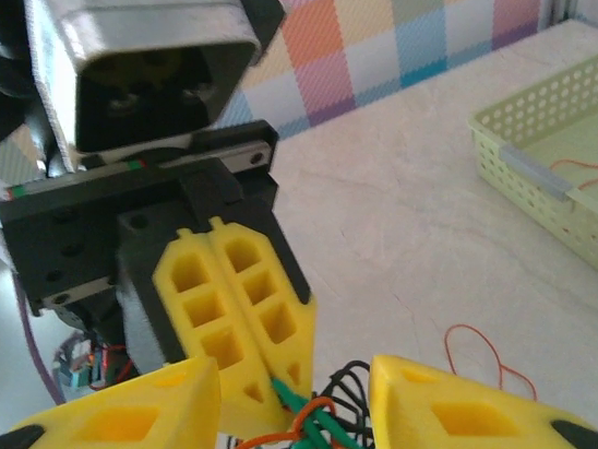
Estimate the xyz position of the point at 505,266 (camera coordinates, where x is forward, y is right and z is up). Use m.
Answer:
(0.425, 0.203, -0.041)

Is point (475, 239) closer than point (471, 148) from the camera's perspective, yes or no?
Yes

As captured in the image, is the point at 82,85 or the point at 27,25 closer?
the point at 82,85

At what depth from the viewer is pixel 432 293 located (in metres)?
0.43

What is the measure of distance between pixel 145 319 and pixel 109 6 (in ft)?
0.25

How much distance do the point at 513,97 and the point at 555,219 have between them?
5.73 inches

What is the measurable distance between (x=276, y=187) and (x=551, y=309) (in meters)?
0.32

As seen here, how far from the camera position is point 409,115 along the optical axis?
63.4cm

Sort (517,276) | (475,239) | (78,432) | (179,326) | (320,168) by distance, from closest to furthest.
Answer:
(78,432) → (179,326) → (517,276) → (475,239) → (320,168)

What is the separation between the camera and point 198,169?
5.69 inches

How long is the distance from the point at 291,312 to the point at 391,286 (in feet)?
1.08

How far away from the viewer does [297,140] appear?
2.198ft

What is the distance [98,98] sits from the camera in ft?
0.33

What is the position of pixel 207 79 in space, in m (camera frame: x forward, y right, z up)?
(0.109, -0.024, 0.037)

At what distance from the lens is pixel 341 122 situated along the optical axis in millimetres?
670

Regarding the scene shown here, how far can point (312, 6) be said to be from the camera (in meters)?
0.62

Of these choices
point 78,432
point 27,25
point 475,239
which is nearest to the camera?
point 78,432

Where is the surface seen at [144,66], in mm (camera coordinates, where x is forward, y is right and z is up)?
(94, -34, 35)

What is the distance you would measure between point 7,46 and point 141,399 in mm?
145

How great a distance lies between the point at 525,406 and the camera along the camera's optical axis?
0.07 meters

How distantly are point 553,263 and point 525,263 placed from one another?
24 mm

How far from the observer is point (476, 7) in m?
0.70

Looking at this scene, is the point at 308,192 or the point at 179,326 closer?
the point at 179,326
